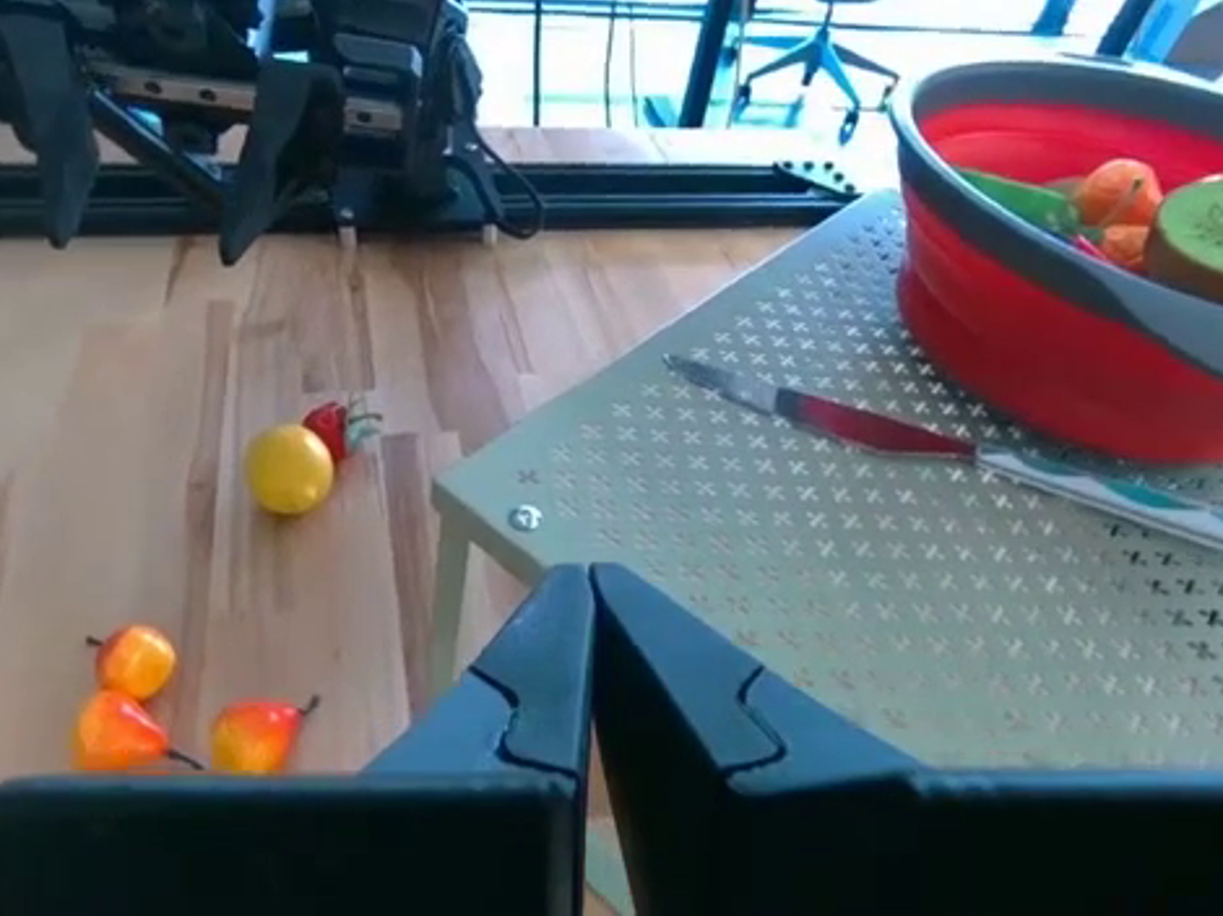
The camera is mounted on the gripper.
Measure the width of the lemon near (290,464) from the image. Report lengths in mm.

About 46 mm.

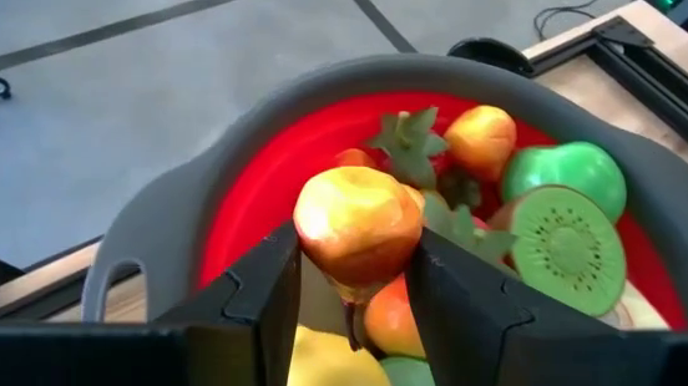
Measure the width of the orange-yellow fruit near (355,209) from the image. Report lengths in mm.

About 27 mm.

